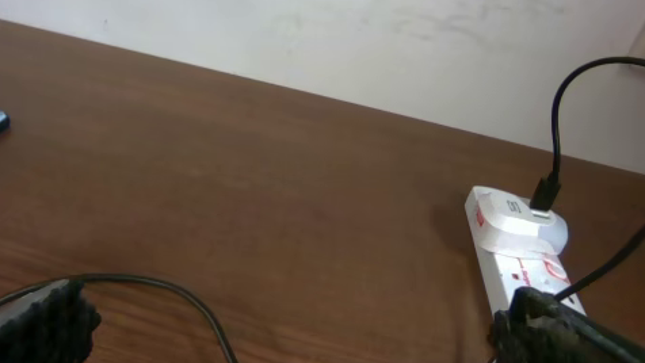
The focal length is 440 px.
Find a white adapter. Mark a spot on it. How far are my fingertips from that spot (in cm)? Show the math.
Where the fingertips would meet: at (298, 304), depth ≈ 9.5 cm
White adapter: at (518, 233), depth ≈ 34.9 cm
Forward = object depth − fingertip depth = 34.9 − 9.5 = 25.4 cm
Right of the fingertips ≈ 17.5 cm
Down from the fingertips ≈ 3.7 cm
Straight-line distance = √(forward² + right² + down²) = √(25.4² + 17.5² + 3.7²) = 31.1 cm
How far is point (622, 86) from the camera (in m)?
0.566
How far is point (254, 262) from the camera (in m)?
0.331
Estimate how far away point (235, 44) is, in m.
0.613
